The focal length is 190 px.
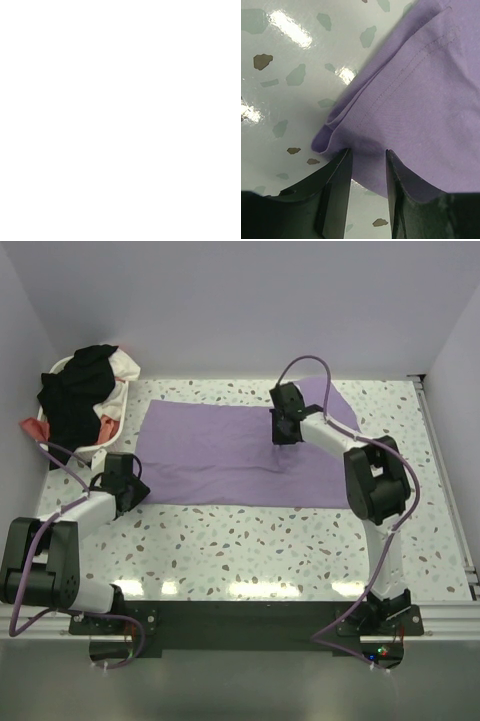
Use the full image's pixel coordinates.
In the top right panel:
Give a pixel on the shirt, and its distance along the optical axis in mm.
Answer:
(455,89), 155 mm

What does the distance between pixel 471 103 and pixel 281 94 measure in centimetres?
15.0

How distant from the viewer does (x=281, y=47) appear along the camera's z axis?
0.129m

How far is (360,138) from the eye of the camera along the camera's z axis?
151 millimetres

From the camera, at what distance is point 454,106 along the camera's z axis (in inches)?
6.35

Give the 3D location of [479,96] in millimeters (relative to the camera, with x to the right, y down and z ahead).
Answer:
(100, -20, 155)

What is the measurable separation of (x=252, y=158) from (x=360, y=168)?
0.077 m

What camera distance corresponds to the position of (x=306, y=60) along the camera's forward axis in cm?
13.4

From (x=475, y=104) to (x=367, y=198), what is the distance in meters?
0.125

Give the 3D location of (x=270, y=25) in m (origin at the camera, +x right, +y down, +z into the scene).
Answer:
(-0.055, -0.058, 0.125)

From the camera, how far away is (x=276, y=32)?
4.97 inches

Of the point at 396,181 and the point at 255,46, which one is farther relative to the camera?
the point at 255,46

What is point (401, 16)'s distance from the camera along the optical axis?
0.142 meters

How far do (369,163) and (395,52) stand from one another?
0.091 m

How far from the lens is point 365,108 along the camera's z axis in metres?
0.146

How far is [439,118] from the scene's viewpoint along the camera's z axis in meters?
0.164

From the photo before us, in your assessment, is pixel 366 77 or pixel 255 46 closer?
pixel 255 46

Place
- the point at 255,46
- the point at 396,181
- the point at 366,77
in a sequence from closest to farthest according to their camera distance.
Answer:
the point at 396,181
the point at 255,46
the point at 366,77
